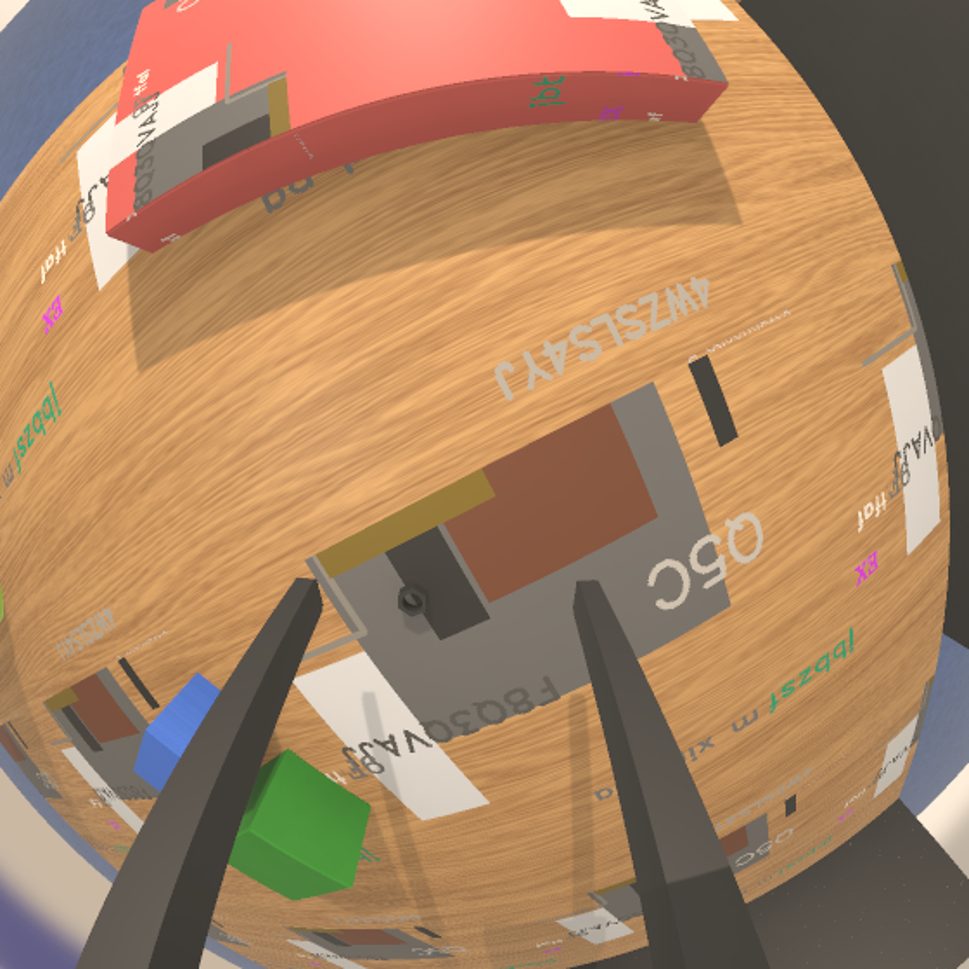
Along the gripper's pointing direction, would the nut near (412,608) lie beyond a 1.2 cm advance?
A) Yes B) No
A

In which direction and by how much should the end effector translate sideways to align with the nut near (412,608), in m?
left 0.014 m

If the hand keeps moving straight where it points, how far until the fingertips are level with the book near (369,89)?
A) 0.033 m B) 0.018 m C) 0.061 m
A

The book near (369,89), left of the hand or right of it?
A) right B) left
B

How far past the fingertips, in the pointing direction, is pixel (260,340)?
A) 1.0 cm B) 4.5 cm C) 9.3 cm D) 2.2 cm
B

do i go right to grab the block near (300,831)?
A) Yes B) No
B

